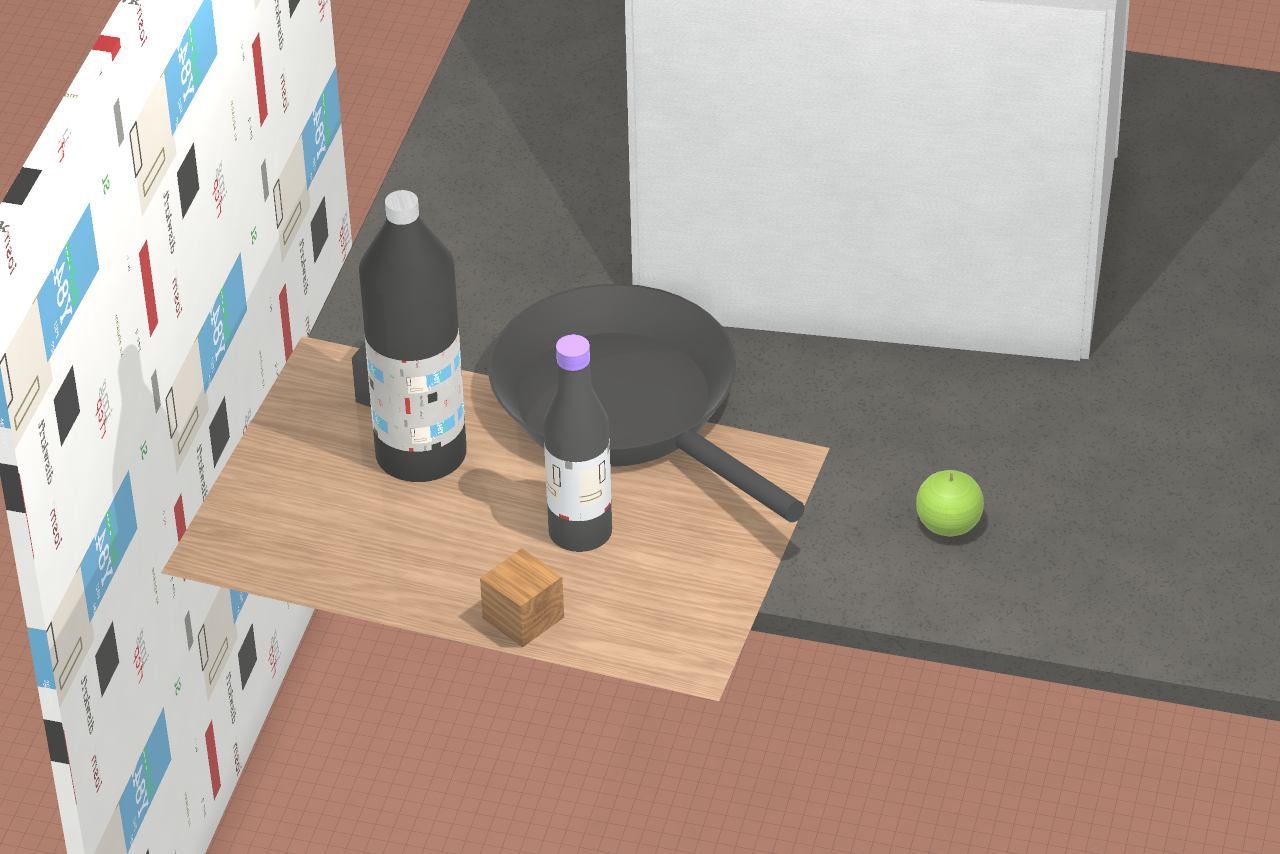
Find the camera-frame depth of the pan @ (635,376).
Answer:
3.88 m
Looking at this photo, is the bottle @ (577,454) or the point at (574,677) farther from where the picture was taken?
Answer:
the point at (574,677)
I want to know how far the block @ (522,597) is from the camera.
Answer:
3.59 m
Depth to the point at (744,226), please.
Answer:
3.85 m
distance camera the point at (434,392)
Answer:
3.71 m
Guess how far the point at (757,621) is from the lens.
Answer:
3.66 m
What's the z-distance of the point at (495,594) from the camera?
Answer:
3.61 m
